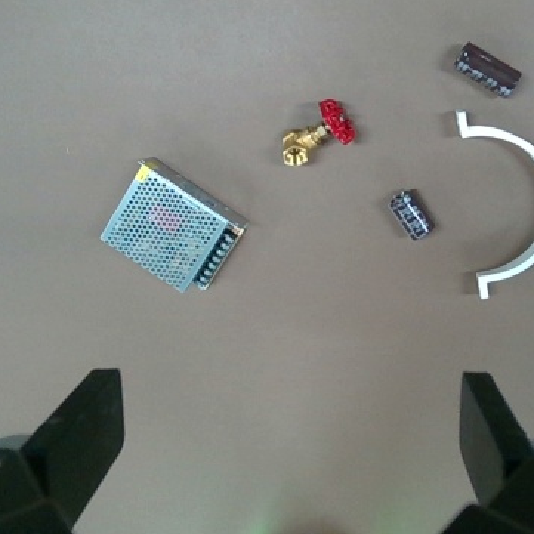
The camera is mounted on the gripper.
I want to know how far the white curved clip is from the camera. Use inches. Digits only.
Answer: 22.4
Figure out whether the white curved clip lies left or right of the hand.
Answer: right
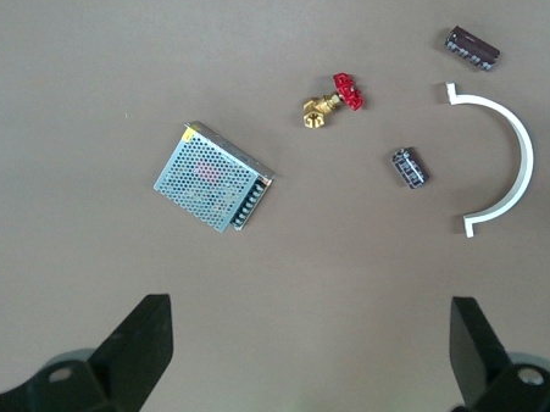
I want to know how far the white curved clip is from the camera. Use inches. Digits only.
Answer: 22.5
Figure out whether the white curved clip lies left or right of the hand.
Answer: right
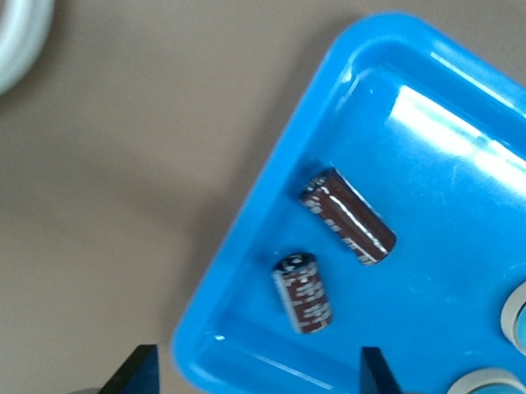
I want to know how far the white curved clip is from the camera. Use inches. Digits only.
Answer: 8.4
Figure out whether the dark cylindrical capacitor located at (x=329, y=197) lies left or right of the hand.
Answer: right
